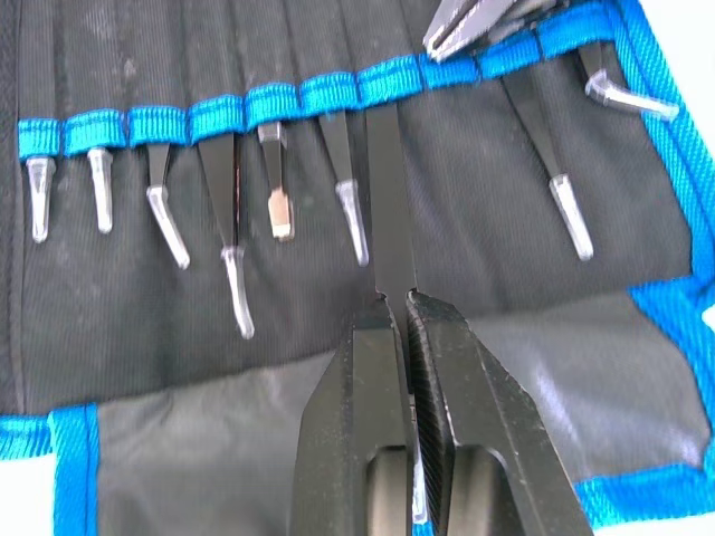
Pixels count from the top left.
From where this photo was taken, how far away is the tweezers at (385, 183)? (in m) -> Roughly 0.124 metres.
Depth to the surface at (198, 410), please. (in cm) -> That's 12.0 centimetres.
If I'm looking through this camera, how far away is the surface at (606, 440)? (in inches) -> I'd say 4.3 inches.
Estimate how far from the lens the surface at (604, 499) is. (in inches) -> I'd estimate 4.2 inches.
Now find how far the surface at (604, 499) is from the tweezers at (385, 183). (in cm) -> Around 9.7 centimetres, point to point.
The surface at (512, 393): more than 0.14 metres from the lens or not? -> No
